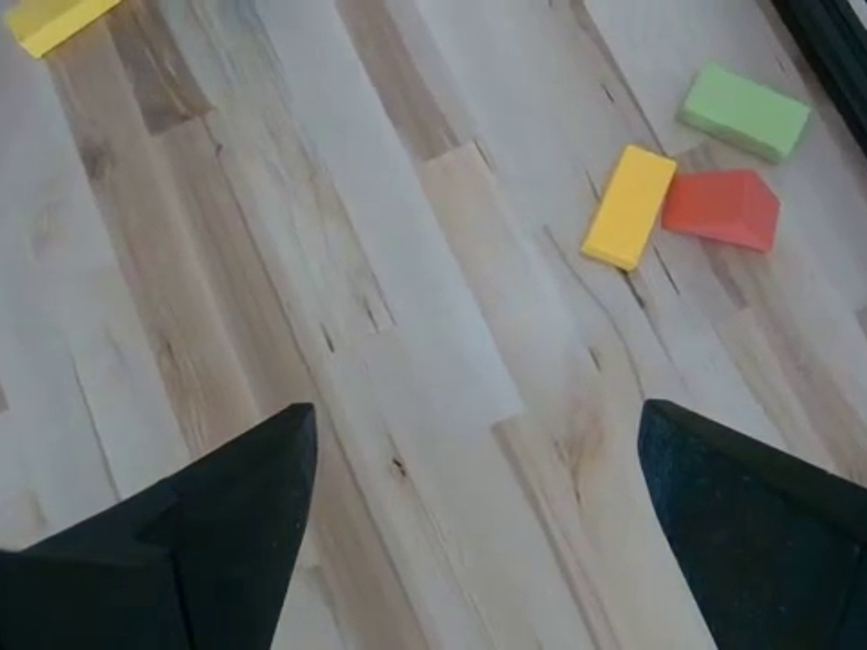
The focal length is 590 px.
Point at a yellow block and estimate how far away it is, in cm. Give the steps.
Pixel: (616, 241)
Endpoints: (607, 262), (652, 153)
Apparent span = √((652 − 607)² + (262 − 153)²) = 118 px
True span ≈ 6.3 cm
Distance = focal length × true span ÷ apparent span = 590 × 6.3 ÷ 118 = 31.5 cm
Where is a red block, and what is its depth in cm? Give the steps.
Pixel: (719, 201)
Endpoints: (670, 191), (777, 215)
Apparent span = √((777 − 670)² + (215 − 191)²) = 110 px
True span ≈ 5.7 cm
Distance = focal length × true span ÷ apparent span = 590 × 5.7 ÷ 110 = 30.6 cm
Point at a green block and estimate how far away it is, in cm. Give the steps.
Pixel: (736, 109)
Endpoints: (692, 90), (799, 138)
Apparent span = √((799 − 692)² + (138 − 90)²) = 117 px
True span ≈ 6.1 cm
Distance = focal length × true span ÷ apparent span = 590 × 6.1 ÷ 117 = 30.8 cm
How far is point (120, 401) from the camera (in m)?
0.32
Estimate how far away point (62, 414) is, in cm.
32.4
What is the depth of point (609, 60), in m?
0.33
